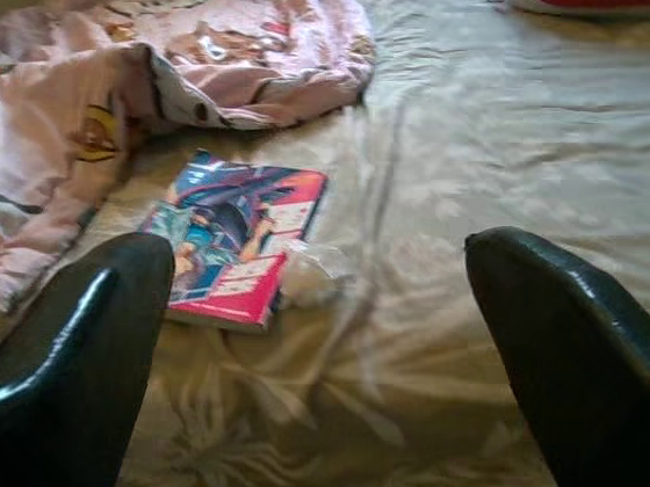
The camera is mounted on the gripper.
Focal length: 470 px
Operator: How far does point x=124, y=193 lie from the point of view of this shot?
Robot: Somewhere near 49.0 centimetres.
Operator: Find out if point x=56, y=320 is farther than 2.5 centimetres from the camera
True or false?
Robot: True.
Operator: Tell me if the book located at x=238, y=248 is farther away than point x=177, y=103. True or false?
Robot: False.
Operator: Along the viewing direction, how far away is point x=331, y=193?
Robot: Point x=331, y=193 sits about 48.1 centimetres away.
